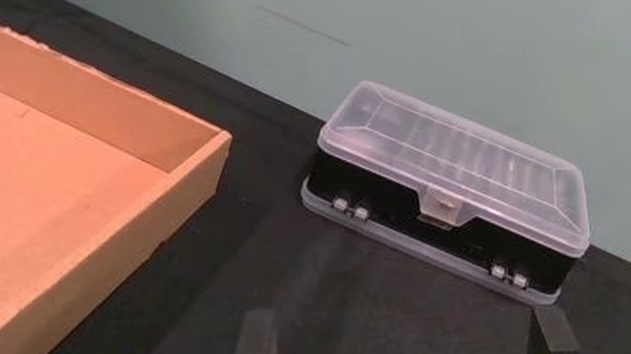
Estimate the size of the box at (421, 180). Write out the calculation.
Real size ≈ 15.2 cm
Edges: (318, 137), (585, 248)
Apparent size = √((585 − 318)² + (248 − 137)²) = 289 px
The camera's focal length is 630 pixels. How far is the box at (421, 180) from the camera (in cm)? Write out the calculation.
Distance from the camera = focal length × real size ÷ apparent size = 630 × 15.2 ÷ 289 = 33.1 cm
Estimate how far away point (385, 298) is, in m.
0.320
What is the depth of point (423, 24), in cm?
69.0
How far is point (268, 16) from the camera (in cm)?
75.2
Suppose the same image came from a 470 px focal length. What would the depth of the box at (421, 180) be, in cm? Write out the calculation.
Distance from the camera = focal length × real size ÷ apparent size = 470 × 15.2 ÷ 289 = 24.7 cm
